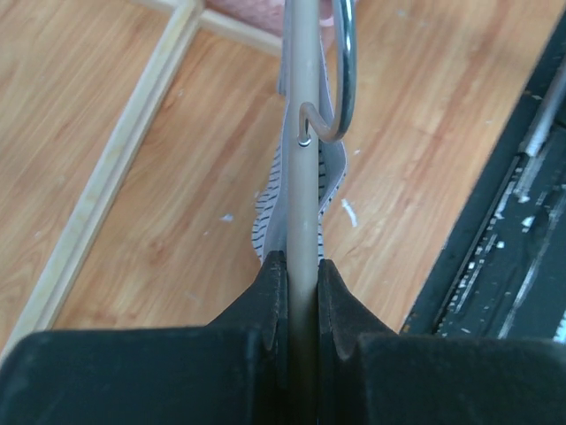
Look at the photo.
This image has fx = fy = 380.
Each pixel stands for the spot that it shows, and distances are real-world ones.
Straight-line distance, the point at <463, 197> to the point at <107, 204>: 39 centimeters.
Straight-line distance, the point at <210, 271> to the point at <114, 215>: 12 centimeters.
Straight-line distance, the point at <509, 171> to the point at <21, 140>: 56 centimeters.
